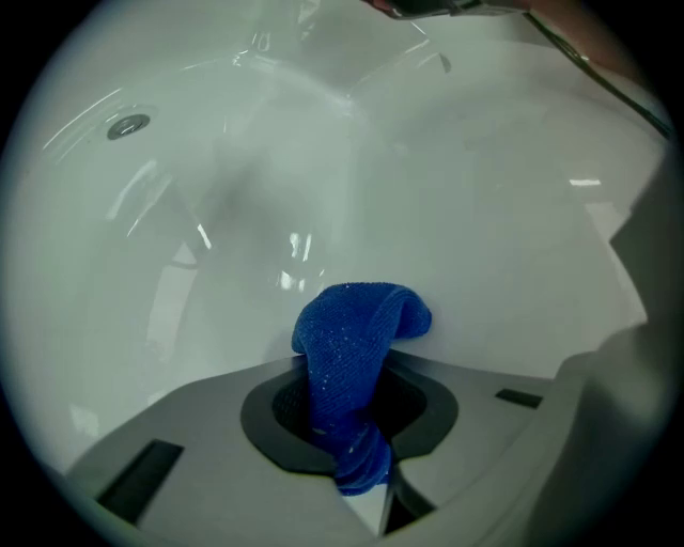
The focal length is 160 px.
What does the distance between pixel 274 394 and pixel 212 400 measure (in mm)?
26

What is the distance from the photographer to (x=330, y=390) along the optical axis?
2.67 inches

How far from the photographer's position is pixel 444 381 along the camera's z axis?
0.060m

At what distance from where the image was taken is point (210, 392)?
4.8 centimetres

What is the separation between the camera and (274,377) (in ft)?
0.219

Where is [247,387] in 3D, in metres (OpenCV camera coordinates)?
(-0.042, 0.049, 0.056)

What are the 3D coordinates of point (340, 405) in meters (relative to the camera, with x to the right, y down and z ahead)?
(-0.001, 0.064, 0.067)

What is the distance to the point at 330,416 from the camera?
6.5 centimetres

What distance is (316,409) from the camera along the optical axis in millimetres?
68

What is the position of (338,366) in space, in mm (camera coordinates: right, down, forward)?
(-2, 44, 71)

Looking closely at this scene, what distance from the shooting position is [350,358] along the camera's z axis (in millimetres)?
73

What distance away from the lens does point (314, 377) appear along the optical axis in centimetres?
7.1

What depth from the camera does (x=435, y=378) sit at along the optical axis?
63 mm
